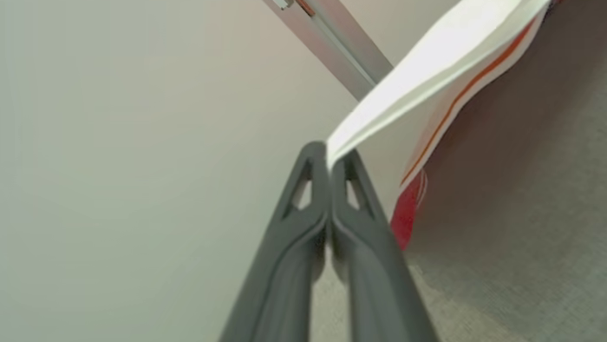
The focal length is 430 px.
### Estimate how far from the lens the point at <88, 174> is. Give it in centimetres. Answer in JSON.
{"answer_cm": 55.7}

### the point at <16, 220> further than 90 centimeters from cam
Answer in JSON.
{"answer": false}

### Is it more than 30 centimeters from the camera to the point at <366, 64>? Answer in JSON.
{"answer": true}

